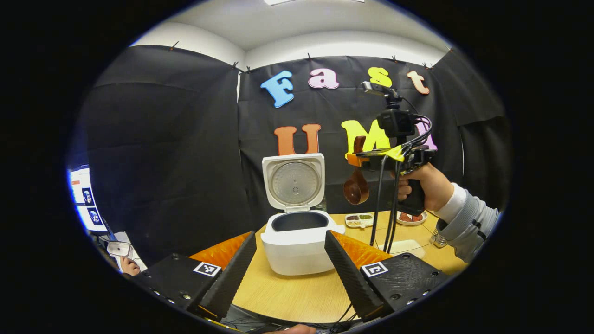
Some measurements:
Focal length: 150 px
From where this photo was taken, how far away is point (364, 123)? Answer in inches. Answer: Estimated at 34.3 in.
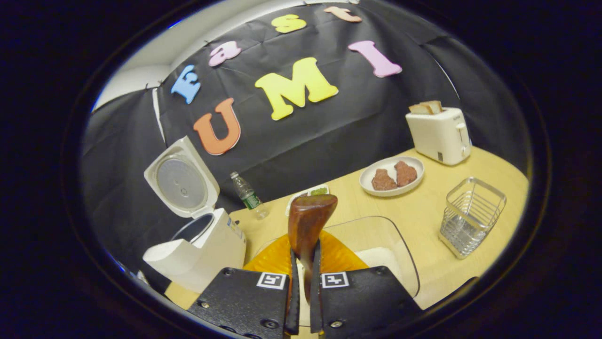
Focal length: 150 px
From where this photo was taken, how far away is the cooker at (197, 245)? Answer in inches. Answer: Estimated at 8.4 in.
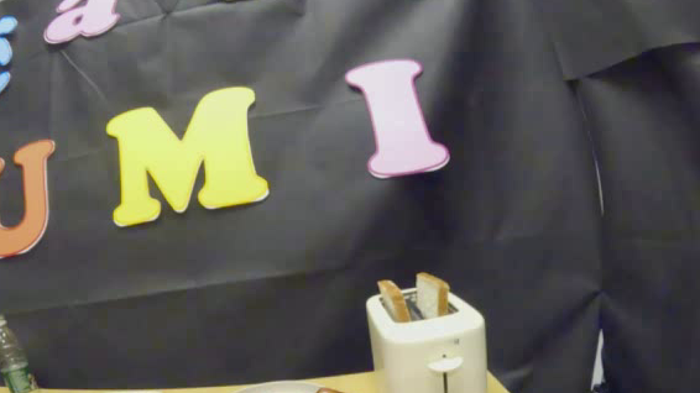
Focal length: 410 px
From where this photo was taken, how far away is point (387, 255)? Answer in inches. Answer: Estimated at 31.4 in.
